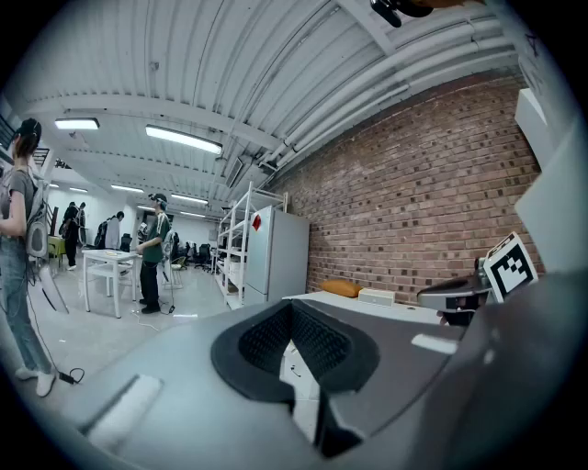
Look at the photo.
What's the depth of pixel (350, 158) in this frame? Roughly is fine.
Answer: 4 feet.
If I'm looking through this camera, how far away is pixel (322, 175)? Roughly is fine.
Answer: 5 feet.
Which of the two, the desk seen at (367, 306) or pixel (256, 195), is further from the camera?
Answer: Pixel (256, 195).
